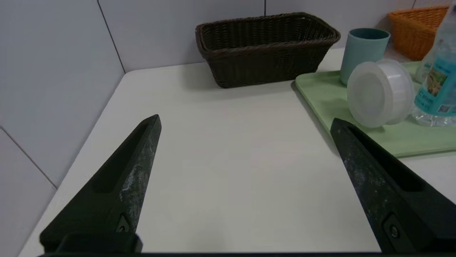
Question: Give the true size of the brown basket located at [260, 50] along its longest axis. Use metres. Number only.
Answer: 0.269

